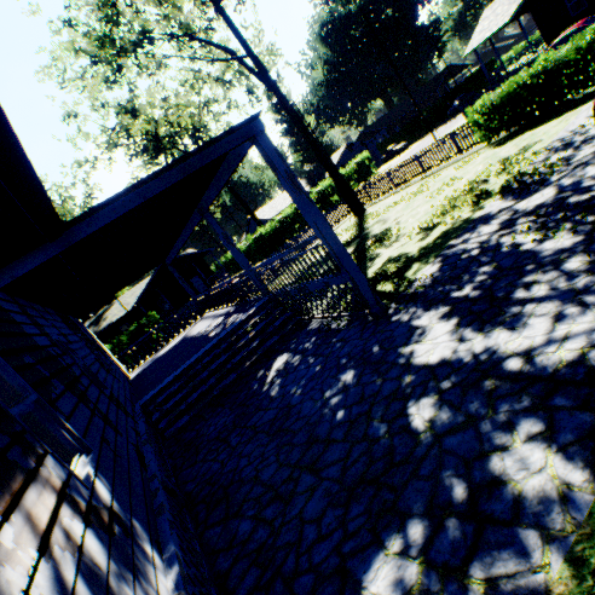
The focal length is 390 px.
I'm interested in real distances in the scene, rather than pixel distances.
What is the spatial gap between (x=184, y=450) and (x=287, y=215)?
123 ft

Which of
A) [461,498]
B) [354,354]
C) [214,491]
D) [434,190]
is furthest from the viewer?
[434,190]

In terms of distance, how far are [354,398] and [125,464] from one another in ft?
10.3

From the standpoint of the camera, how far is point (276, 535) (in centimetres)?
432

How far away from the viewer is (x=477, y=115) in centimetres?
1646

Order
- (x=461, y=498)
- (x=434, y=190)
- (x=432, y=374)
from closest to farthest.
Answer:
(x=461, y=498)
(x=432, y=374)
(x=434, y=190)

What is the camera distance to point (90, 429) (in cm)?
456

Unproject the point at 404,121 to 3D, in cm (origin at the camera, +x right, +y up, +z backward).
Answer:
(1966, 3199, -7052)

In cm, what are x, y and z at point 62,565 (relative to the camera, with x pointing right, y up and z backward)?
(-120, -137, -200)

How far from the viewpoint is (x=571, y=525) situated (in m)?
2.51

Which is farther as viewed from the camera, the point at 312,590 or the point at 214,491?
the point at 214,491

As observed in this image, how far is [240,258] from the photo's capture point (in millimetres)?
11971

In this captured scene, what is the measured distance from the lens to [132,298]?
49033 mm

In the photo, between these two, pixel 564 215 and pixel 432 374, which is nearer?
pixel 432 374

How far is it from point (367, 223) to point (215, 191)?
10538mm

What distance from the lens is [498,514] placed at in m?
2.89

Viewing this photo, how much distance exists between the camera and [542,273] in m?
5.37

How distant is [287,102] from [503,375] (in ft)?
72.9

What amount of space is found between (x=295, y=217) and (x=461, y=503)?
138 ft

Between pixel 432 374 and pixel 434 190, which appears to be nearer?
pixel 432 374

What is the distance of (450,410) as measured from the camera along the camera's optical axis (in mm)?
4211

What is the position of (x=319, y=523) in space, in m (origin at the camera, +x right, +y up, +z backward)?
(0.25, -2.40, -4.04)

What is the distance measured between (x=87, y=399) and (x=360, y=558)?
14.6 ft
